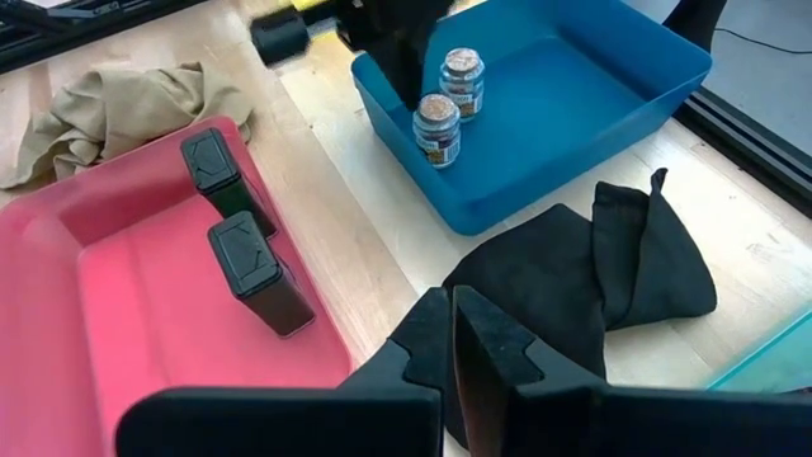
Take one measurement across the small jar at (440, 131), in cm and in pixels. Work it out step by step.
Physical size ~ 3.8 cm
Endpoints: (414, 131), (459, 131)
Apparent size = 459 - 414 = 45 px
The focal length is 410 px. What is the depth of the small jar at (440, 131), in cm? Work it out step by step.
Distance from the camera = focal length * physical size / apparent size = 410 * 3.8 / 45 = 34.6 cm
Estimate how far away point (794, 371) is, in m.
0.27
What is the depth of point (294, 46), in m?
0.25
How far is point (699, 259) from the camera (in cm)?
27.7
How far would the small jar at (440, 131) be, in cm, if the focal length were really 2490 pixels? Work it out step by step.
Distance from the camera = focal length * physical size / apparent size = 2490 * 3.8 / 45 = 210.3 cm
